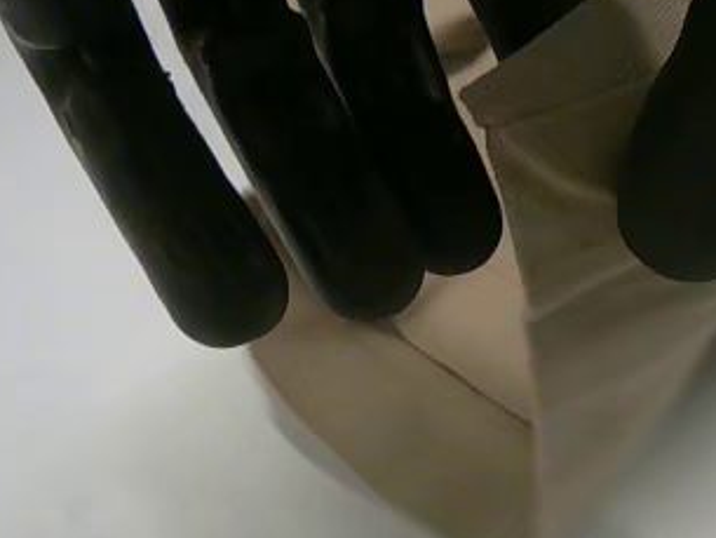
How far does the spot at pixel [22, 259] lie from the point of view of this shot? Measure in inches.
Somewhere near 16 inches.
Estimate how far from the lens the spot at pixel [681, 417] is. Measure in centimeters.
It's 21 centimeters away.
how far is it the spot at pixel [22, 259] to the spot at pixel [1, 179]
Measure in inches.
Around 3 inches, point to point.
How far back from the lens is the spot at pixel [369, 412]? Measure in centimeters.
It's 25 centimeters away.
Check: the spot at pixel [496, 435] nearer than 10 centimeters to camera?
no
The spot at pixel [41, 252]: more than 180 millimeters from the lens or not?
yes
